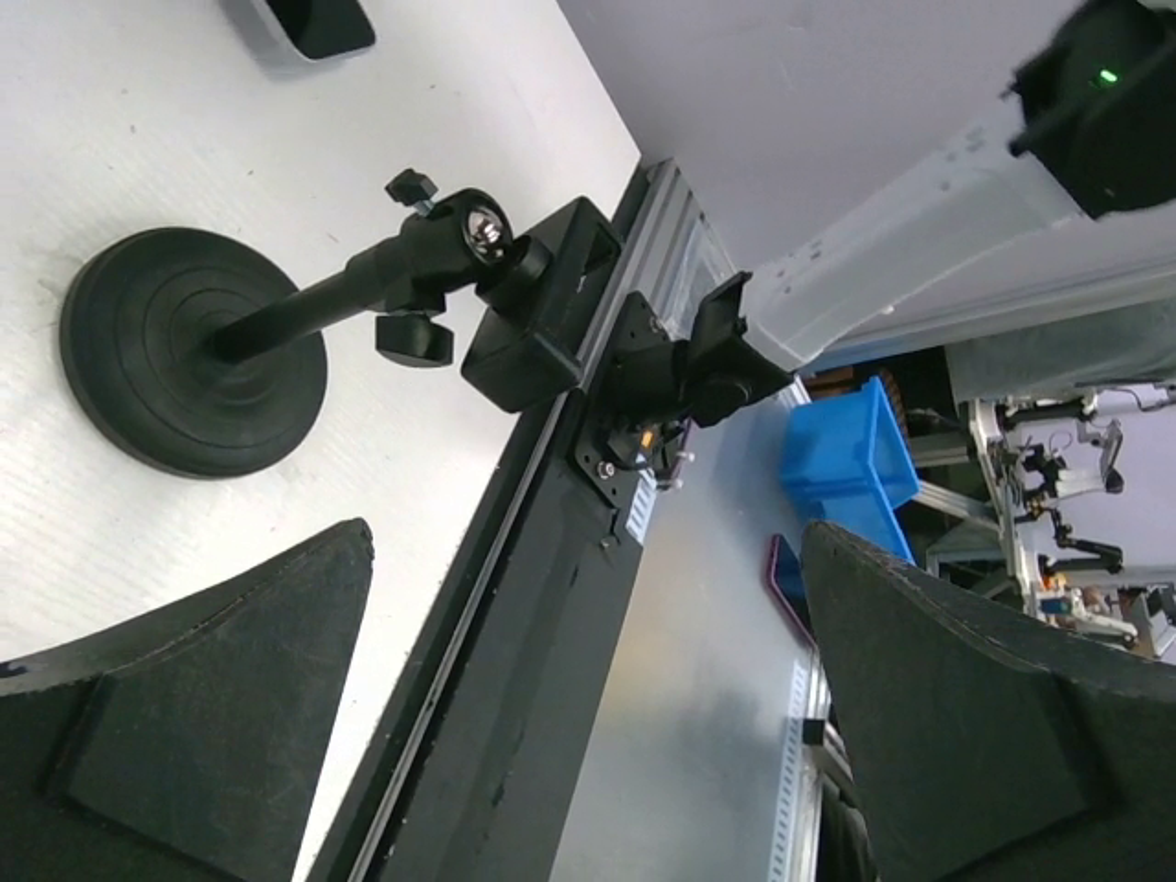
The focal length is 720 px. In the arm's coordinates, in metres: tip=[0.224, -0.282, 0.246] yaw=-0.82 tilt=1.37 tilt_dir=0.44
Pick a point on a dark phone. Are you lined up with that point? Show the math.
Dark phone: pixel (324, 28)
Going straight down, the gripper lands at: (91, 605)
Gap right in the image ≈ 0.034 m
Gap up in the image ≈ 0.296 m
Image right, in the arm's axes = (cos(yaw), sin(yaw)) = (cos(-0.82), sin(-0.82)) = (0.682, -0.731)
Image up, in the arm's axes = (-sin(yaw), cos(yaw)) = (0.731, 0.682)
Move = gap right × image right + gap up × image up = 0.034 × (0.682, -0.731) + 0.296 × (0.731, 0.682) = (0.240, 0.177) m
Goal = tip + move = (0.224, -0.282) + (0.240, 0.177) = (0.464, -0.105) m
Length of the move = √(0.240² + 0.177²) = 0.298 m
Lined up (within 0.02 m)? 0.298 ≥ 0.02, so no
